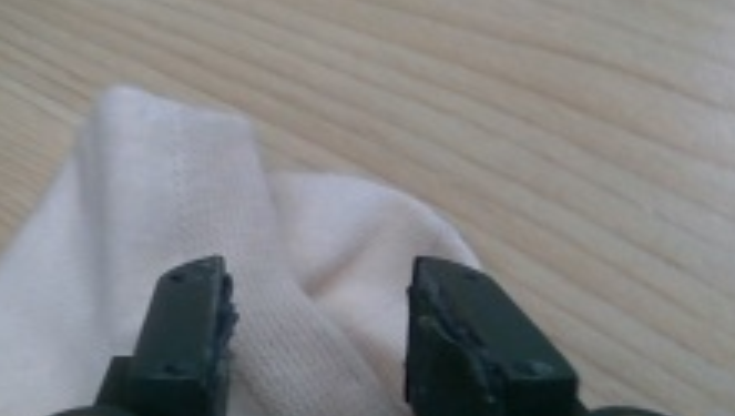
range the surface at 124,284 to the surface at 171,274 (cm) = 1.5
the surface at 94,257 → the surface at 424,307 length (cm) = 5.0
depth of the surface at 124,284 (cm) = 9.9
more remote of the surface at 78,68 and the surface at 174,208 = surface at 78,68
dist the surface at 224,301 to the surface at 174,208 (cm) = 2.2
measured depth of the surface at 94,257 (cm) = 10.5
the surface at 224,301 z distance from camera (cm) = 8.7
the surface at 171,274 observed depth (cm) = 8.8
